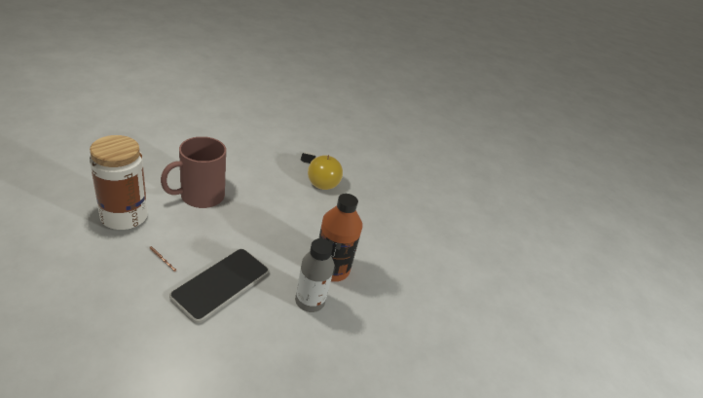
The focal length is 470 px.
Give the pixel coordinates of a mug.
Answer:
[198, 174]

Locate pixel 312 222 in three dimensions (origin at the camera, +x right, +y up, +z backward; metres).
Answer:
(-0.073, -0.043, -0.857)

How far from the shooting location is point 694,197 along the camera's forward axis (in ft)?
3.94

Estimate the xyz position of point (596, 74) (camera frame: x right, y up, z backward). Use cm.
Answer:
(92.2, 47.1, -179.6)

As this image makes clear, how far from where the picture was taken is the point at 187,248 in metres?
0.75

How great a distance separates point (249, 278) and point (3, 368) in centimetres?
31.7

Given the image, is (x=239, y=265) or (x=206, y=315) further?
(x=239, y=265)

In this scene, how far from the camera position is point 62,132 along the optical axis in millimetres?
917

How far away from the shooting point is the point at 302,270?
666 mm

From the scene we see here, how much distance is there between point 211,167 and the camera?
0.78 m

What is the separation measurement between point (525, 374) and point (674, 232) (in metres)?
0.61

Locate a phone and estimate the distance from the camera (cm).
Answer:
(218, 285), 69.8 cm

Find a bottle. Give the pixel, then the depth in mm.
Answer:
(314, 276), 655 mm

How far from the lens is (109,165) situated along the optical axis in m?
0.67

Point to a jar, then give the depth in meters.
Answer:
(119,181), 0.689 meters

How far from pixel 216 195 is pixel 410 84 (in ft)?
2.59

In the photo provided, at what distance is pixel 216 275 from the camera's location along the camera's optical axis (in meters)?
0.71

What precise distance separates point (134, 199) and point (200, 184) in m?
0.11

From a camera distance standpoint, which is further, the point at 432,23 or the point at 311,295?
the point at 432,23

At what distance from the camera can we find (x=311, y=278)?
65.9cm

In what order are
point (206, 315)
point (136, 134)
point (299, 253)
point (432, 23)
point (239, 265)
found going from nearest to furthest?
point (206, 315) → point (239, 265) → point (299, 253) → point (136, 134) → point (432, 23)
